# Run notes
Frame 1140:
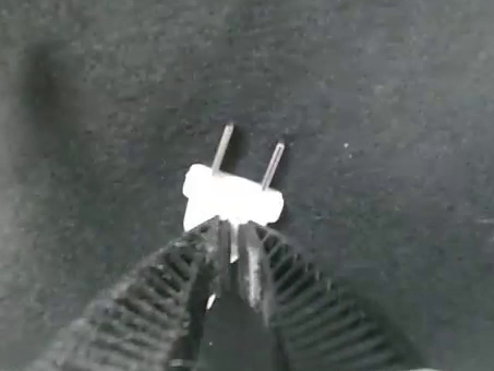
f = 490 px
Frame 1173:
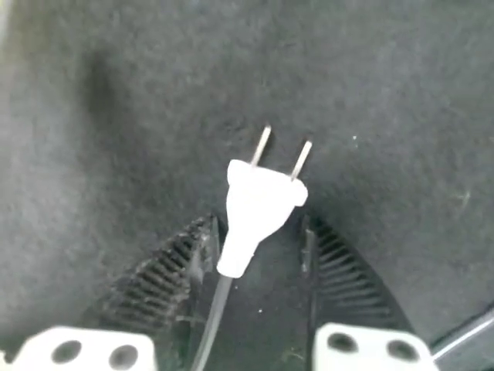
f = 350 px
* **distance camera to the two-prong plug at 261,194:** 4.3 inches
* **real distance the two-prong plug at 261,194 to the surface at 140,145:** 1.6 inches
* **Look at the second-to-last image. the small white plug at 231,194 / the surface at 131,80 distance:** 1.4 inches
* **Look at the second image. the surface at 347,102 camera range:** 3.8 inches
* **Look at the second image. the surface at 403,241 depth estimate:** 4.5 inches
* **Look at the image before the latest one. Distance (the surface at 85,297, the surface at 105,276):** 0.4 inches
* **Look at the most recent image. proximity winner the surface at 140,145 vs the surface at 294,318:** The surface at 140,145
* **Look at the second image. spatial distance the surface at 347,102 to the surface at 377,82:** 0.3 inches
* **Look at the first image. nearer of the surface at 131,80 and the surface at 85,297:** The surface at 131,80
